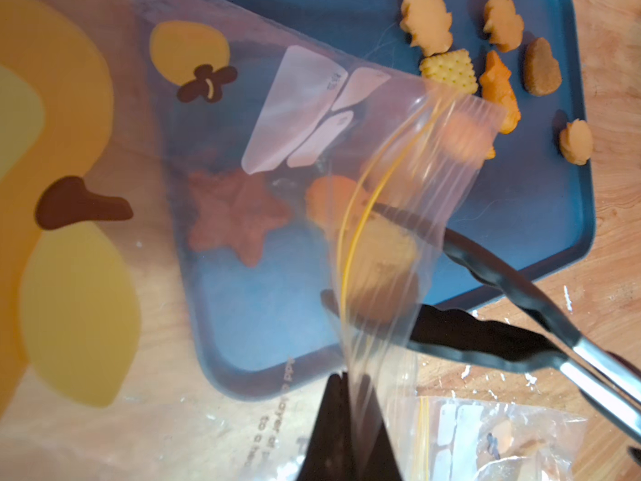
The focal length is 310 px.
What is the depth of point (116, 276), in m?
0.144
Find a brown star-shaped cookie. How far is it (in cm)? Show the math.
Position in the image: (240, 212)
Edge pixels: (197, 217), (291, 218)
Size in the image = √((291 − 197)² + (218 − 217)²) = 94 px
Real size ≈ 4.9 cm
Depth = focal length × real size / size in the image = 310 × 4.9 / 94 = 16.2 cm
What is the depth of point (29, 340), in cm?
13.0
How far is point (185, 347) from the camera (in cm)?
15.8
